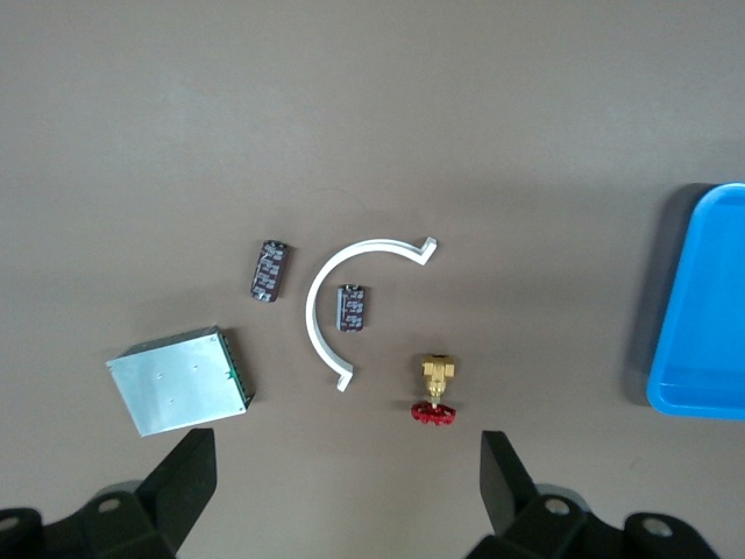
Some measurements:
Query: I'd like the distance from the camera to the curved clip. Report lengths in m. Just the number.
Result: 0.469
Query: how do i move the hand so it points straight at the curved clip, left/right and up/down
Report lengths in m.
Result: 0.010 right / 0.076 up
